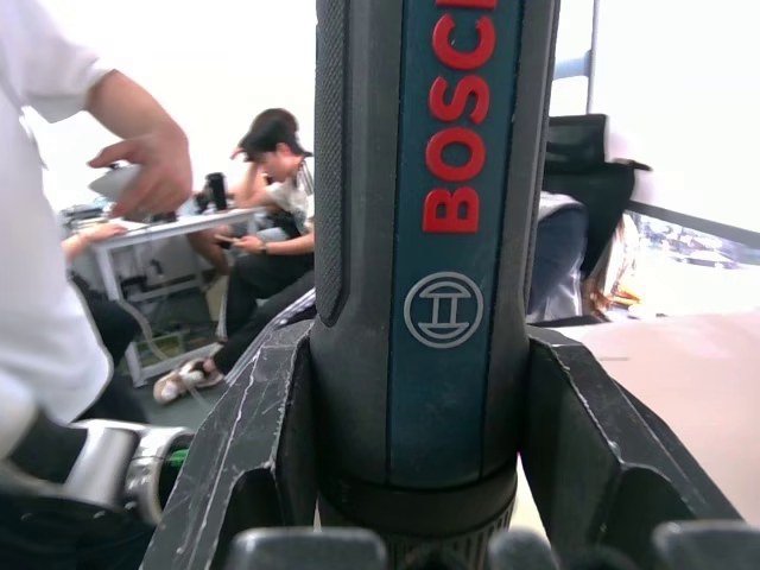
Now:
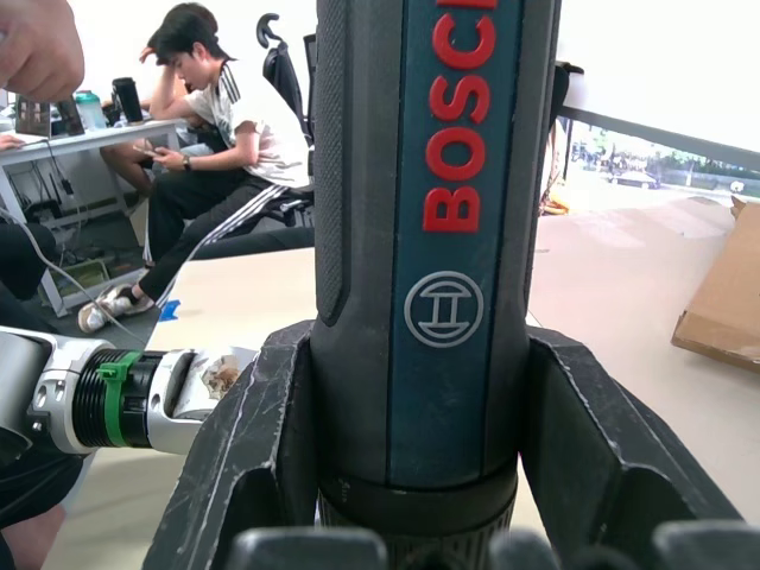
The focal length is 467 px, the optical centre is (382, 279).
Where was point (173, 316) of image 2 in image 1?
hidden
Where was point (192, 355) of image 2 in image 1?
hidden
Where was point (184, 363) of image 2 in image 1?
hidden
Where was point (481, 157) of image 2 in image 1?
on the gripper
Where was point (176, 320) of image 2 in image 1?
hidden
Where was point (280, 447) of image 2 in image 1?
on the gripper
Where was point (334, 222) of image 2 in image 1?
on the gripper
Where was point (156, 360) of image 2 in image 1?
hidden
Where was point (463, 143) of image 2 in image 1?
on the gripper
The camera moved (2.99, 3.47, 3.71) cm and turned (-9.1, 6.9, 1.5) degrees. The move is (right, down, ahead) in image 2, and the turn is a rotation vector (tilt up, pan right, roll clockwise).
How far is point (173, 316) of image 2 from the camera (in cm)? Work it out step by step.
In image 1: hidden, so can't triangulate
Estimated depth ≈ 53.0 cm
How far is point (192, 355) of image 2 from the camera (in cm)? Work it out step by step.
In image 1: hidden, so can't triangulate
Estimated depth ≈ 28.4 cm
